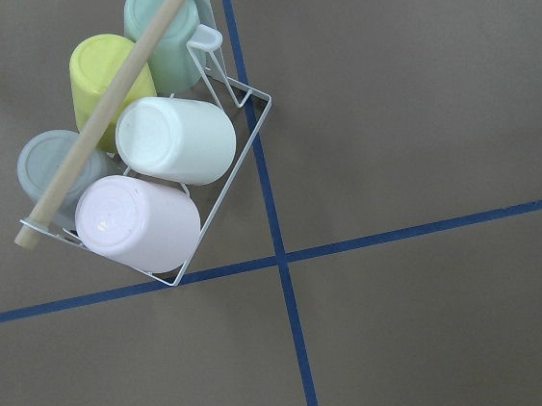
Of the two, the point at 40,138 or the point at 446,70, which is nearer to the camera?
the point at 40,138

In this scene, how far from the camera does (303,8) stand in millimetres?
524

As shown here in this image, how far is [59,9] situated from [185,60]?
0.267 m

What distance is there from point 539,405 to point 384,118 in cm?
31.8

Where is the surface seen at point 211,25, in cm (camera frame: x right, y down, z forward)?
(-5.2, -15.5, 39.1)

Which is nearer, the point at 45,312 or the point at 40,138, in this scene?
the point at 40,138

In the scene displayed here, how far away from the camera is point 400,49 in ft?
1.668

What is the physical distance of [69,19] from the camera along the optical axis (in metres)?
0.528

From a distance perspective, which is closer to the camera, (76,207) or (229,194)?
(76,207)

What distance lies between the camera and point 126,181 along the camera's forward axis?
310mm

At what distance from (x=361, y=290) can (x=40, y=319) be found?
1.072 ft

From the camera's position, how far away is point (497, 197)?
1.532 feet

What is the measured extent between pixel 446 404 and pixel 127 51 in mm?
420

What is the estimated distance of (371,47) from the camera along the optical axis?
510mm

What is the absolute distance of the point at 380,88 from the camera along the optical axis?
19.62 inches

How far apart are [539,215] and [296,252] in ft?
0.825

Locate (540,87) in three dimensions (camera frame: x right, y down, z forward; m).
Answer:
(0.294, -0.127, 0.494)

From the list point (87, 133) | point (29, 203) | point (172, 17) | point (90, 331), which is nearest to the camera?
point (87, 133)

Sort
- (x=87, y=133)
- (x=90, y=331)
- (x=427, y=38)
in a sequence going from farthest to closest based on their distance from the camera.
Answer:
(x=427, y=38) → (x=90, y=331) → (x=87, y=133)

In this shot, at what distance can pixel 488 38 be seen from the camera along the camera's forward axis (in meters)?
0.508

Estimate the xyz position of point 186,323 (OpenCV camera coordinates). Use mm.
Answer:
(-85, 121, 446)

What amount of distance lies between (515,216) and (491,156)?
6.8 cm

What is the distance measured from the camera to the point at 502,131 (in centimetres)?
48.3
